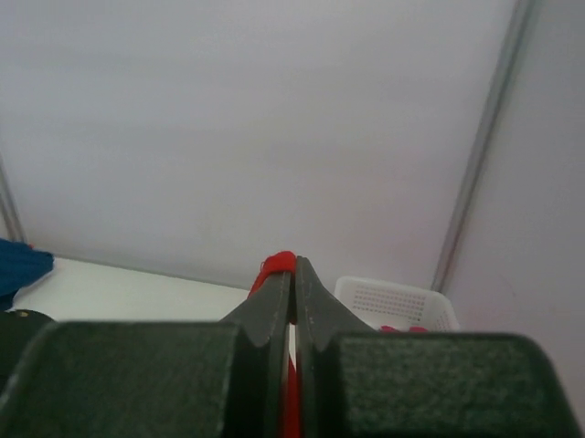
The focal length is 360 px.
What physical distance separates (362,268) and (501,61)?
532mm

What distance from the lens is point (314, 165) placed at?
2.680 feet

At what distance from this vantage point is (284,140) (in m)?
0.804

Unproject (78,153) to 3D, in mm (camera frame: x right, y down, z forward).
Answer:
(-558, -181, 914)

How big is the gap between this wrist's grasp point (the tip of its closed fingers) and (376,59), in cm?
67.2

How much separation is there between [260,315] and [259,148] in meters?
0.765

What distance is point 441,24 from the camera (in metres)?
0.660

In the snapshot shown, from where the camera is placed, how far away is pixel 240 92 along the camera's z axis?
777 millimetres

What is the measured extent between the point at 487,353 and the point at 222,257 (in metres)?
0.965

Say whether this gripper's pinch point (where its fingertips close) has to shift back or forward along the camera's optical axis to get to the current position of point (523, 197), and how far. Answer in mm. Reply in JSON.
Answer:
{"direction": "forward", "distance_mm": 417}

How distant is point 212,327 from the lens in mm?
34

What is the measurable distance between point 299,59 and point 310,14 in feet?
0.277

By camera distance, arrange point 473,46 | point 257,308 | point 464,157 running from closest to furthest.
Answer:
point 257,308
point 473,46
point 464,157

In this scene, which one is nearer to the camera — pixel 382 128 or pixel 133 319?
pixel 382 128

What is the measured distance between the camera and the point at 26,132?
91.4 cm

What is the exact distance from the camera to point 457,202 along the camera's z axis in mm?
793

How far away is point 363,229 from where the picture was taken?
86.3 centimetres

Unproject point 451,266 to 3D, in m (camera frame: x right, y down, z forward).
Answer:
(0.375, 0.103, 0.845)

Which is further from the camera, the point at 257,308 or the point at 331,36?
the point at 331,36

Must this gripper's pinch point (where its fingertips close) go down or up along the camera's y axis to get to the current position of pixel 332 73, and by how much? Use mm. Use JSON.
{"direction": "up", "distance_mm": 326}

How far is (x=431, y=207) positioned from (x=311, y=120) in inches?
13.21

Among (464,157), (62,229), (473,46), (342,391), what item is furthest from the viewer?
(62,229)

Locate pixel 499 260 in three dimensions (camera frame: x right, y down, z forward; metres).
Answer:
(0.357, 0.064, 0.614)

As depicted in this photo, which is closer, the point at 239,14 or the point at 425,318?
the point at 239,14

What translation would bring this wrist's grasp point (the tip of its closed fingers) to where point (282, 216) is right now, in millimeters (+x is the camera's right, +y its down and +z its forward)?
(-25, -35, 737)

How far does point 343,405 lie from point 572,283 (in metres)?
0.513

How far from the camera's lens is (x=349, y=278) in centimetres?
86.2
